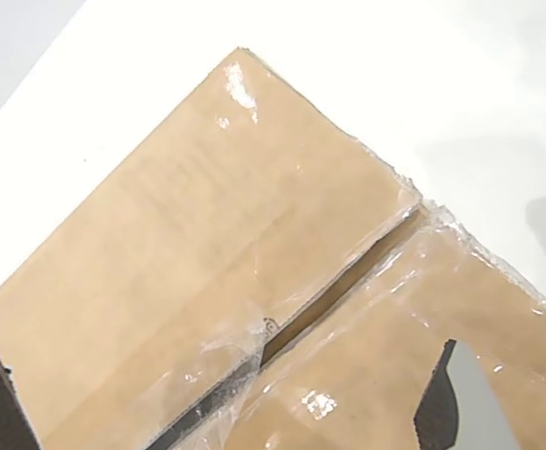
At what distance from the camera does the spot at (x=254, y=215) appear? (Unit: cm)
19.4 centimetres, roughly.

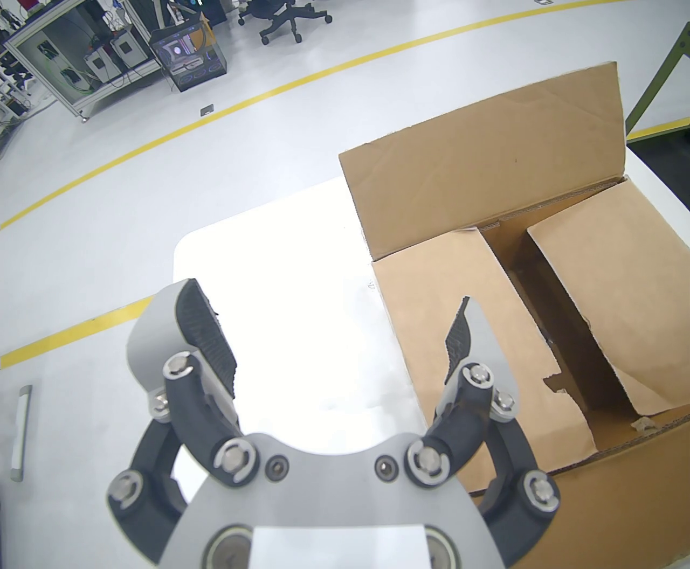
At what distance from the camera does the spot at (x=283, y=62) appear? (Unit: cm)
206.6 centimetres, roughly.

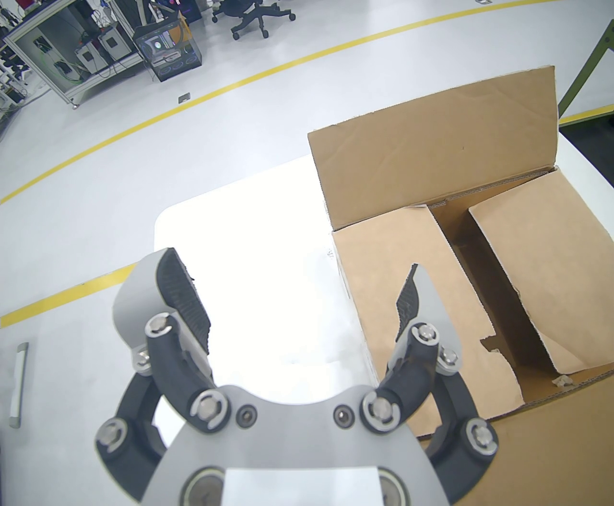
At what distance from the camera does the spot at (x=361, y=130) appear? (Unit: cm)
25.5 centimetres, roughly.

